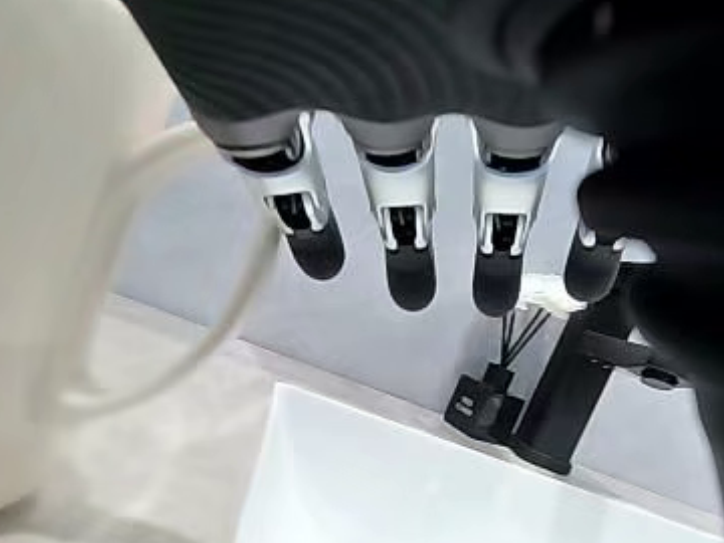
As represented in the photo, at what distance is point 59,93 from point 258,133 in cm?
9.0

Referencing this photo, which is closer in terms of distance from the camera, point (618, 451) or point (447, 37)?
point (447, 37)

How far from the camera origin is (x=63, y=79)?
7.10 inches

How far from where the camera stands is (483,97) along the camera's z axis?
0.269 feet

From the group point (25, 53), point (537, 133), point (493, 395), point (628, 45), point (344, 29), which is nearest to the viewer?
point (628, 45)

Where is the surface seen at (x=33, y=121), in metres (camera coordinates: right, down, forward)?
(-0.079, -0.034, 0.179)

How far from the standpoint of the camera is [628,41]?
0.052 m

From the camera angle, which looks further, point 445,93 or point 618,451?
point 618,451

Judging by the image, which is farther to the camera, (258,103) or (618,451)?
(618,451)

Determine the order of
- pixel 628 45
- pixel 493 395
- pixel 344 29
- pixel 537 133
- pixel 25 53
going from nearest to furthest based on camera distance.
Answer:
pixel 628 45 → pixel 344 29 → pixel 537 133 → pixel 25 53 → pixel 493 395

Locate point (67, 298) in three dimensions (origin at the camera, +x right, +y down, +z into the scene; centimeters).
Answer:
(-8.1, 0.9, 19.5)

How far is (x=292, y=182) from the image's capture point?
5.87 inches

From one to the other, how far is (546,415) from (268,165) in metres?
0.427

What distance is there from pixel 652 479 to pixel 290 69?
2.028 feet

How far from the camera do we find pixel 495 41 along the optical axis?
67 mm

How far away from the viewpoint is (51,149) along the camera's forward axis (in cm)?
18.3

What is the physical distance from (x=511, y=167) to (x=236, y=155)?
0.186 ft

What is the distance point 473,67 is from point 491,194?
85 millimetres

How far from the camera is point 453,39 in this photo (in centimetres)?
7.2

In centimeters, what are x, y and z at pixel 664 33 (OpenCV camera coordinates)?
(2.3, -1.8, 5.0)

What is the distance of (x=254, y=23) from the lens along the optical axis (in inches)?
3.20

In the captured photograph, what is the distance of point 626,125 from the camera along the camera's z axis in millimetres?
56

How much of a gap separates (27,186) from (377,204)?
87 mm
